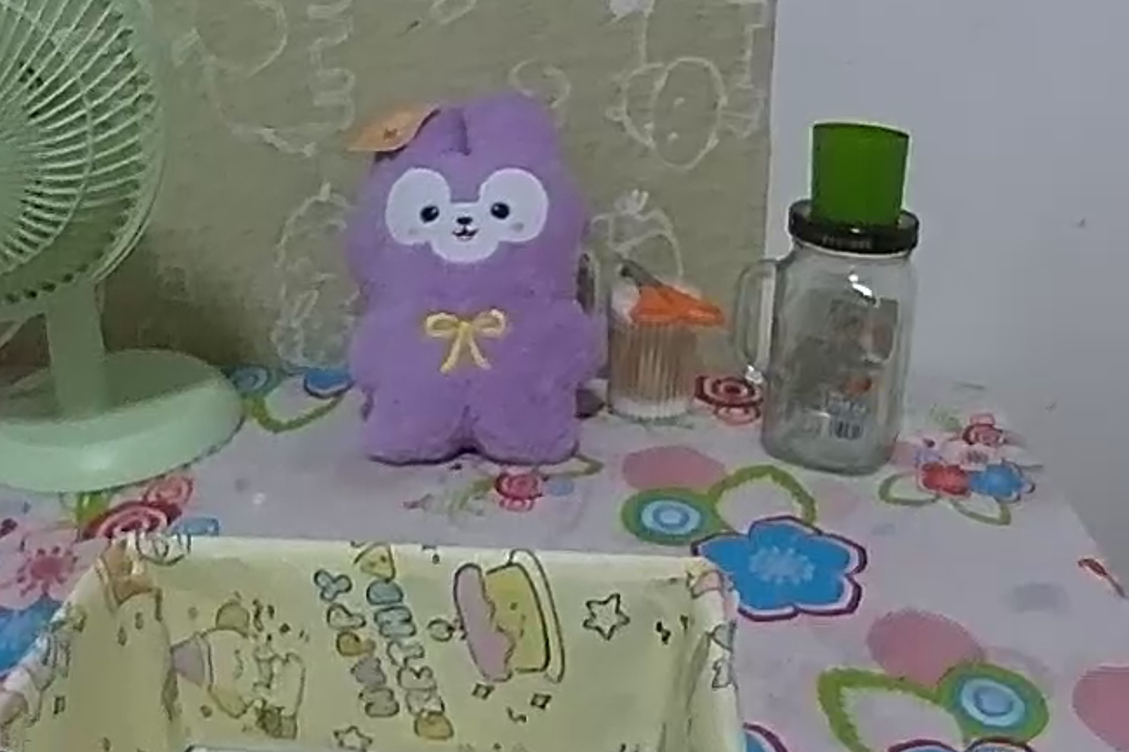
<question>Answer down or up: on screen, which way is the yellow cartoon-print box at <473, 659> from the purple plush toy? Return JSON.</question>
<answer>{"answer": "down"}</answer>
<question>The gripper's maximum opening is 300 millimeters. Is the purple plush toy too wide to go between the fingers? Return JSON.</question>
<answer>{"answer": false}</answer>
<question>Is the purple plush toy closer to the camera or farther from it than the yellow cartoon-print box at <473, 659>? Return JSON.</question>
<answer>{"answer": "farther"}</answer>
